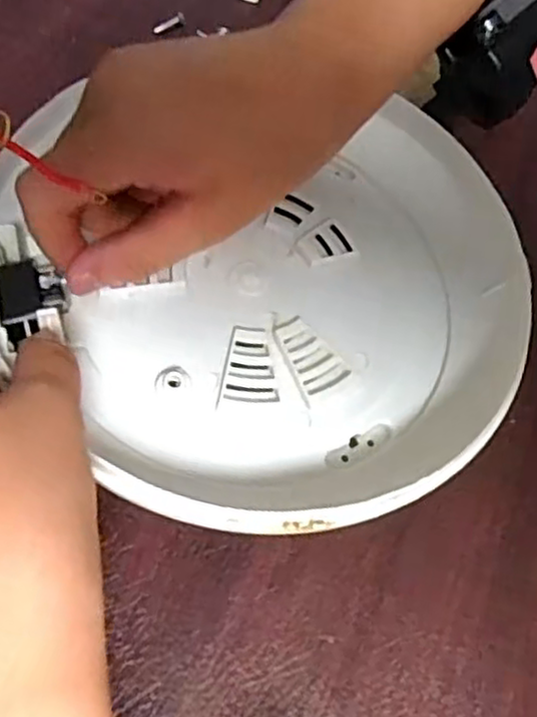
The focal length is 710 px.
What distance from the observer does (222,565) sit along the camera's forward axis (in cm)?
24.5

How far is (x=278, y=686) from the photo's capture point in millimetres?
232

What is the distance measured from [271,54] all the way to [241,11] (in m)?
0.188

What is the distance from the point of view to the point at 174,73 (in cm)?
21.3

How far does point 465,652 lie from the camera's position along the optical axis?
0.804 ft

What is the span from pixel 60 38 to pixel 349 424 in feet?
0.792

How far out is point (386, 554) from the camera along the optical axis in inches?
10.02

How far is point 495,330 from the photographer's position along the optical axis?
274mm

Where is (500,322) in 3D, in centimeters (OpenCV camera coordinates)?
(8.8, -1.5, 27.4)

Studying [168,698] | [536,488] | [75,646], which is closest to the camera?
[75,646]

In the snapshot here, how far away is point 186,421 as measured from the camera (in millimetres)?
250

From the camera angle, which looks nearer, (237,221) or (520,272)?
(237,221)

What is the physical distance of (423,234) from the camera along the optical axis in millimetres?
308

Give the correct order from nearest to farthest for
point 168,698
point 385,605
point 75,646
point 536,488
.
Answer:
point 75,646 → point 168,698 → point 385,605 → point 536,488

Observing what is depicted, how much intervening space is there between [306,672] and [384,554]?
4.5 cm

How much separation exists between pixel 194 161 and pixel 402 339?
0.114 m

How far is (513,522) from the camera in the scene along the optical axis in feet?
0.870

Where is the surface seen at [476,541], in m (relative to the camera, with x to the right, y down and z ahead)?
(0.072, 0.062, 0.260)

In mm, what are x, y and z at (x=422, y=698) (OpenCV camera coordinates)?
(47, 102, 236)

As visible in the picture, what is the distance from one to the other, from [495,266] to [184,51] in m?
0.147

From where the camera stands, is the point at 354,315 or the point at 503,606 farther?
the point at 354,315

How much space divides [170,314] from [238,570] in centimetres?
9.3
